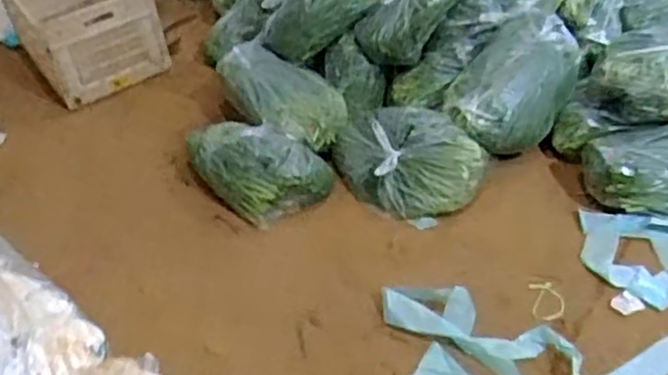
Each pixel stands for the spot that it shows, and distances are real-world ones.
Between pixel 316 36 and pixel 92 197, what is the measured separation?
0.78 meters

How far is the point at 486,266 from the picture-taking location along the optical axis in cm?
169.7

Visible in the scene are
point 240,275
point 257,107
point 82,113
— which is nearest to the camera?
point 240,275

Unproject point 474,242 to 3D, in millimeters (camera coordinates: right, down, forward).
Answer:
(343, 135, 1758)

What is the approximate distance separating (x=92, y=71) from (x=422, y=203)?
122.9 cm

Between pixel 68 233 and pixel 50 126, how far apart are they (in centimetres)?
54.6

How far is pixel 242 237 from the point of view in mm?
1886

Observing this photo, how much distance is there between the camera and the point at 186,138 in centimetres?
212.2

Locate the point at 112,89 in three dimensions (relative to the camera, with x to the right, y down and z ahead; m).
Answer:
(-0.742, -0.330, 2.433)

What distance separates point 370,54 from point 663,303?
3.299 ft

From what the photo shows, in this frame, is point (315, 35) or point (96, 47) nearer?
point (315, 35)

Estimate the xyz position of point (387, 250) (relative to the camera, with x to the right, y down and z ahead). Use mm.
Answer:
(132, 153, 1779)

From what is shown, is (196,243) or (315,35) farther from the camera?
(315,35)

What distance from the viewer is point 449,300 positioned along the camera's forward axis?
1539 mm

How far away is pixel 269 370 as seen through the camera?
1623mm

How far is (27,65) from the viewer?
2.56m

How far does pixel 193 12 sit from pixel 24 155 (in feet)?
3.03

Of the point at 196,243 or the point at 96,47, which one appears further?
the point at 96,47

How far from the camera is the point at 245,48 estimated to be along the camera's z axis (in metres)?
2.16

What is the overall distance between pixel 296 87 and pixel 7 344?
1.17 metres

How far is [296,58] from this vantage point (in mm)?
2159

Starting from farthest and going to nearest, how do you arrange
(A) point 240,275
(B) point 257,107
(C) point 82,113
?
1. (C) point 82,113
2. (B) point 257,107
3. (A) point 240,275

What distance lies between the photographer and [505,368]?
148.4 centimetres
